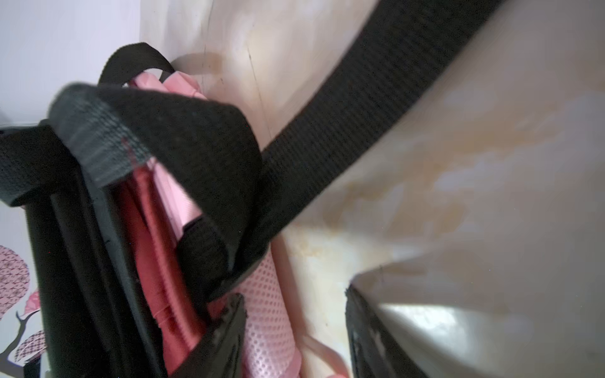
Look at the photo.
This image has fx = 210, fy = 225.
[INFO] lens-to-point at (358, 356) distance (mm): 82
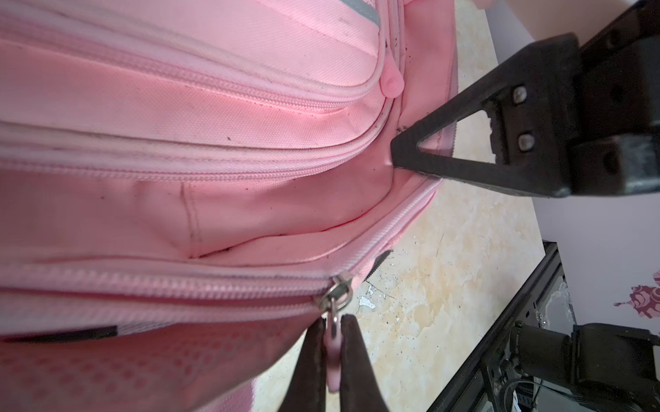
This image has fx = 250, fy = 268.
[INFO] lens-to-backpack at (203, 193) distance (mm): 97
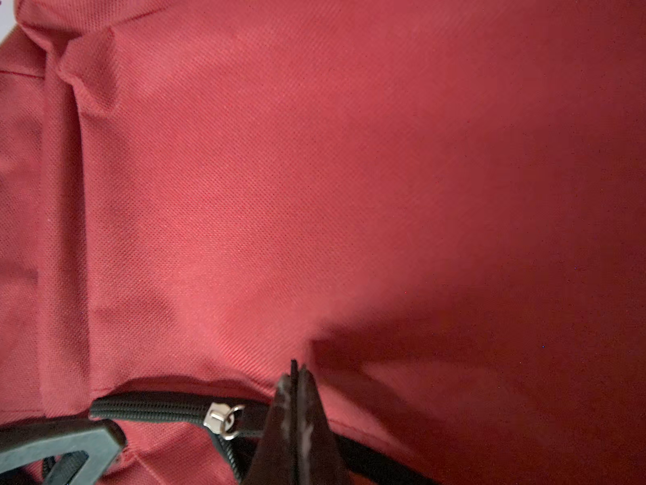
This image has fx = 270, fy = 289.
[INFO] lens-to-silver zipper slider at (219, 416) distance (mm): 106
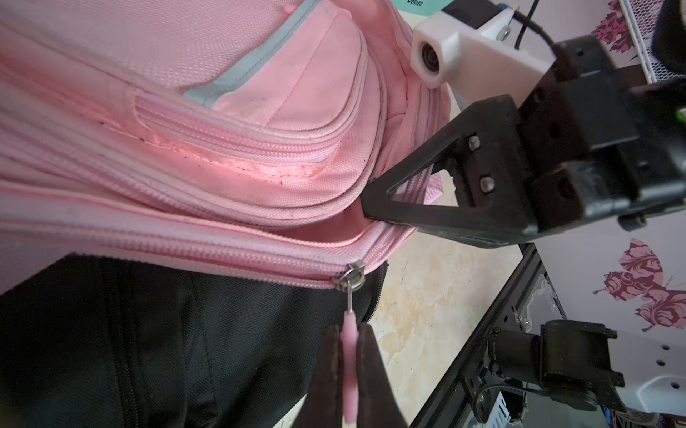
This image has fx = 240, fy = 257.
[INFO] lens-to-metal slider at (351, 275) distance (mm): 112
